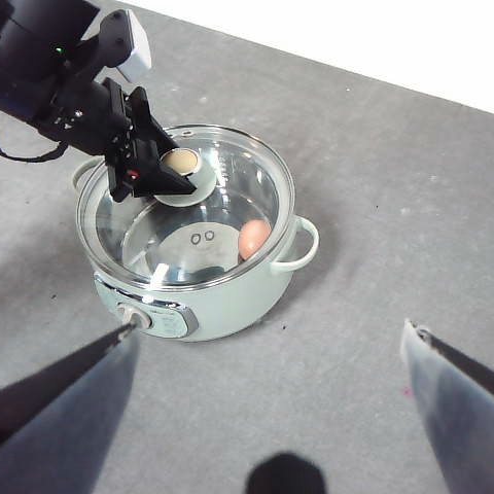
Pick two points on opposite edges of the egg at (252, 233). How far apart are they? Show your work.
True size ~ 4.6 cm
Endpoints: (239, 248), (265, 221)
Size in the image = sqrt((265 - 239)**2 + (248 - 221)**2) = 37 px
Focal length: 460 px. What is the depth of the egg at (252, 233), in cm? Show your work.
Depth = focal length * true size / size in the image = 460 * 4.6 / 37 = 57.2 cm
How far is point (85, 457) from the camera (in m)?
0.098
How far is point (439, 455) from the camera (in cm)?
11.1
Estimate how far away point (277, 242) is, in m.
0.480
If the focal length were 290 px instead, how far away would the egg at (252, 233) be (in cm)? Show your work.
Depth = focal length * true size / size in the image = 290 * 4.6 / 37 = 36.1 cm
